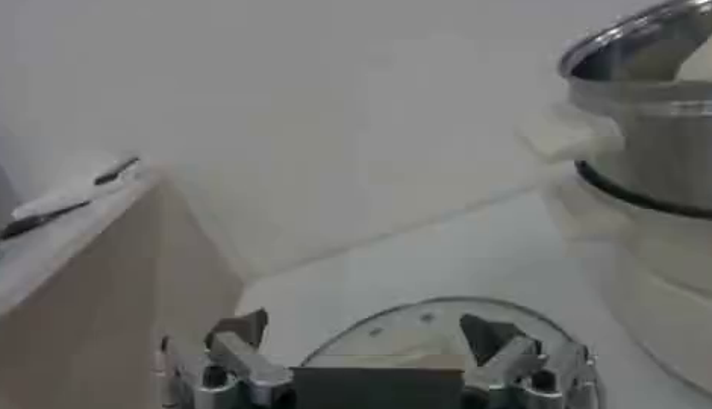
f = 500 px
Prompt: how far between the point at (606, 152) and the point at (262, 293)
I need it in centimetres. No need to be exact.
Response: 53

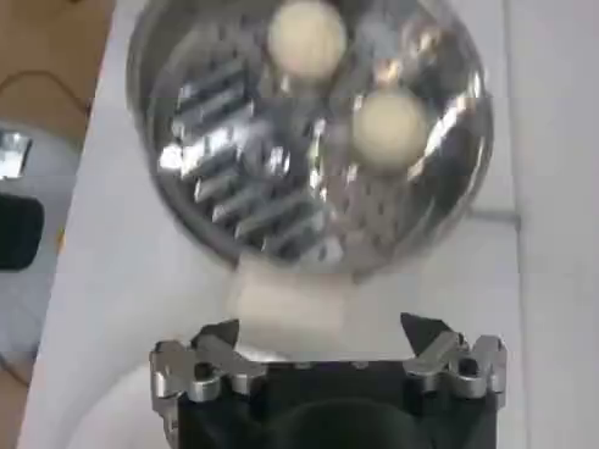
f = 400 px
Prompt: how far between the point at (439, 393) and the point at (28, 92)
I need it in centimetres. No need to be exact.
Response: 148

